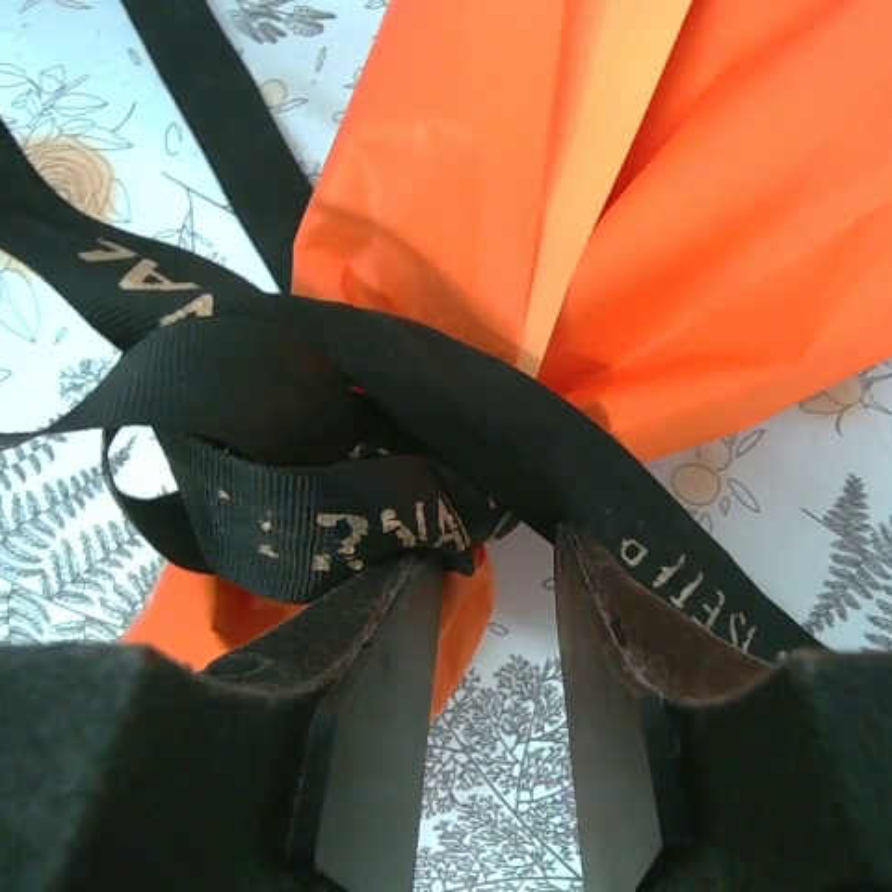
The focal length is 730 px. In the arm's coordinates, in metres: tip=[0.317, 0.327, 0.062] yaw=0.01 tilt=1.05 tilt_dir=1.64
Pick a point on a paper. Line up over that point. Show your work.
Paper: pixel (800, 223)
Where the gripper would land: (497, 537)
Error right in the picture ~ 0.059 m
Error up in the picture ~ 0.057 m
Picture right, in the arm's axes = (cos(yaw), sin(yaw)) = (cos(0.01), sin(0.01)) = (1.000, 0.010)
Picture up, in the arm's axes = (-sin(yaw), cos(yaw)) = (-0.010, 1.000)
Move = error right * picture right + error up * picture up = 0.059 * (1.000, 0.010) + 0.057 * (-0.010, 1.000) = (0.058, 0.058) m
New position = tip + move = (0.317, 0.327) + (0.058, 0.058) = (0.375, 0.385) m
Length of the move = sqrt(0.058**2 + 0.058**2) = 0.082 m
Lined up already (within 0.02 m)? 0.082 >= 0.02, so no
